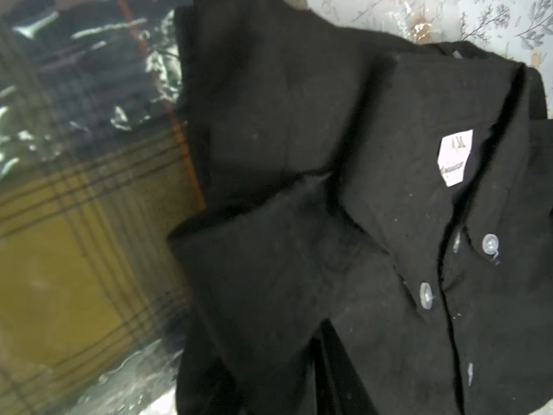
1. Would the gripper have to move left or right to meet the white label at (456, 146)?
right
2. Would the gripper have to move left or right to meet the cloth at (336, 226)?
right
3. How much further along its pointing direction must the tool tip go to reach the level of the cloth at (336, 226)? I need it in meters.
0.024
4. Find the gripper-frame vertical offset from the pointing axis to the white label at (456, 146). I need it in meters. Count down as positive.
-0.028
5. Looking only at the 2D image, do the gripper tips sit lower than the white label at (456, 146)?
yes
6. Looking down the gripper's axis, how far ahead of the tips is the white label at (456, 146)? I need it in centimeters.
7.6
